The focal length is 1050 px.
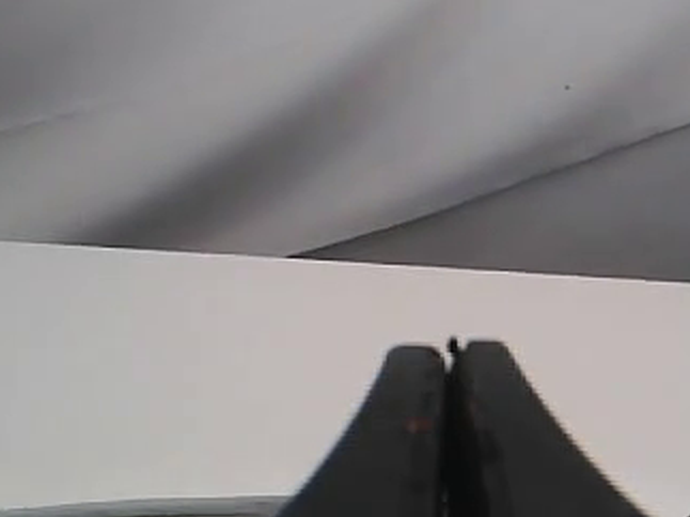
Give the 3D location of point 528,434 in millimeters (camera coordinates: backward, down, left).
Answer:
(-94, 16, -16)

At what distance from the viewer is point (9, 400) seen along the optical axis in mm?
528

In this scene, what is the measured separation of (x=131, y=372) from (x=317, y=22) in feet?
0.969

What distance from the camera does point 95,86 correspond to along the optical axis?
0.757 metres

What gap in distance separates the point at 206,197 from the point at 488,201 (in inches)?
8.38

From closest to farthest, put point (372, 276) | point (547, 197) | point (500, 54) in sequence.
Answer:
point (372, 276), point (500, 54), point (547, 197)

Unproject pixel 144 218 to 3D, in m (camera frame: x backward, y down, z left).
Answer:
(-0.807, -0.030, 0.150)

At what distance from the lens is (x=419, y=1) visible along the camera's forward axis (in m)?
0.719

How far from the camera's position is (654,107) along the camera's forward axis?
74.7 centimetres

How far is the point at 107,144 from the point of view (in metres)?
0.778

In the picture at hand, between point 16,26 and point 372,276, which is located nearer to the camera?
point 372,276

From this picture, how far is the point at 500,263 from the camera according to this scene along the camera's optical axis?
32.66 inches

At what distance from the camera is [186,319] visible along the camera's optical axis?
60.8 cm

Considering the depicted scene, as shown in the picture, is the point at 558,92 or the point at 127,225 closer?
the point at 558,92

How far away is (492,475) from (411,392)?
1.7cm

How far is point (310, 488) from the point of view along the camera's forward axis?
0.283ft

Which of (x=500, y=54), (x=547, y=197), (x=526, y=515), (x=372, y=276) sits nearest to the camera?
(x=526, y=515)

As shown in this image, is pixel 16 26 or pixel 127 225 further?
pixel 127 225

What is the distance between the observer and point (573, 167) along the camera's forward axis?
776 mm

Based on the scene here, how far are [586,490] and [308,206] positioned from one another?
28.51 inches

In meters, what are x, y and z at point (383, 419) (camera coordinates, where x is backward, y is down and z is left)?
(-0.098, 0.015, -0.004)

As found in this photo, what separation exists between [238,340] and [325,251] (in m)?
0.241

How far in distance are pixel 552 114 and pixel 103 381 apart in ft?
1.250
